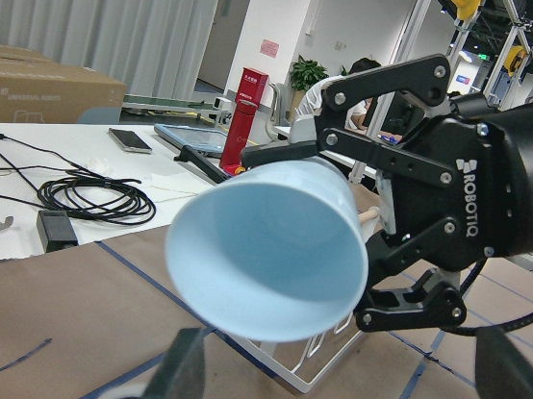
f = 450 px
TCP line-up move for the cup at x=270, y=260 (metres; count left and up as positive) ... 0.032, 0.010
remaining fingertip advance to the cup at x=270, y=260 (metres) ... 0.057
